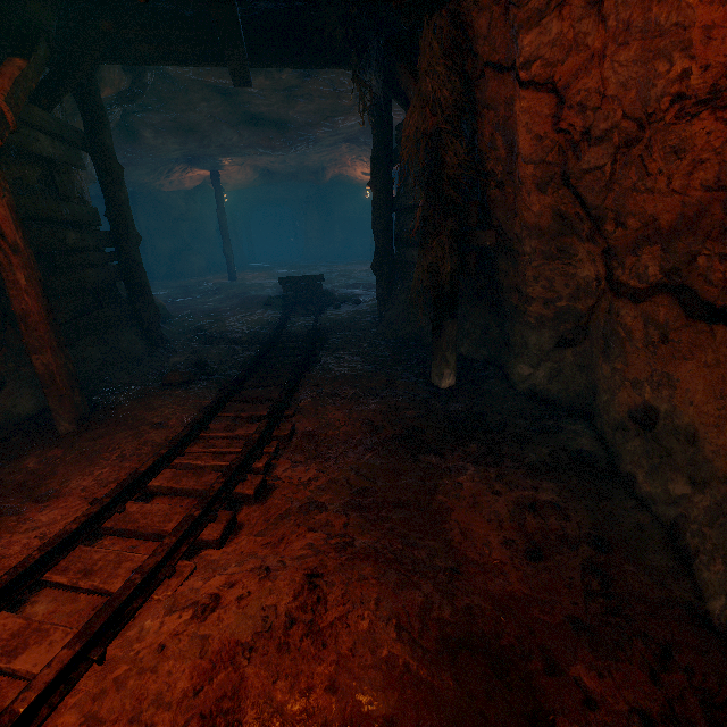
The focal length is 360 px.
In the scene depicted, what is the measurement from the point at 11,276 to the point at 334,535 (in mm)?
3715

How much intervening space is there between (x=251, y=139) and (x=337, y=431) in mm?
11135

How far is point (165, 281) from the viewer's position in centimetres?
1866

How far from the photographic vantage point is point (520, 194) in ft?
10.6

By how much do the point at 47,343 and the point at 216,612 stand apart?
3.31 metres

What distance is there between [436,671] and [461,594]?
45cm

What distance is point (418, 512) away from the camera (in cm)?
258

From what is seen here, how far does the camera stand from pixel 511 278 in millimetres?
3889

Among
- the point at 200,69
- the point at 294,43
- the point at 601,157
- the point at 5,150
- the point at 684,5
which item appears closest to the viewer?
the point at 684,5

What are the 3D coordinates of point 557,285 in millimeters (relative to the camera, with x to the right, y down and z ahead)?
(1799, -723, 3377)

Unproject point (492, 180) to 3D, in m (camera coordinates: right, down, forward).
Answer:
(1.29, -1.84, 3.64)

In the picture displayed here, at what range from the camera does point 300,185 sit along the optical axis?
1006 inches

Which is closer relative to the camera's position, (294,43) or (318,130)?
(294,43)

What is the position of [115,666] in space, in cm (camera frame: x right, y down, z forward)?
(-109, 133, 159)

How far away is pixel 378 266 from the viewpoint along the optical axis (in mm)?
6523

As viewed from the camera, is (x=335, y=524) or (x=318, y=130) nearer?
(x=335, y=524)

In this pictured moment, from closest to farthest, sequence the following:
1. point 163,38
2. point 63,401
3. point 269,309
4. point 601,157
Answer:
point 601,157
point 63,401
point 163,38
point 269,309

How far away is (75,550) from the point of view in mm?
2230

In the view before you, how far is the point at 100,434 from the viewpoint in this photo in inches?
143

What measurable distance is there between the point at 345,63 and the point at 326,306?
17.6 ft

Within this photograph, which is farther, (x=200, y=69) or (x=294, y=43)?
(x=200, y=69)

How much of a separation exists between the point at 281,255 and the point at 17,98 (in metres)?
33.3

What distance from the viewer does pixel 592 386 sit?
10.6 ft
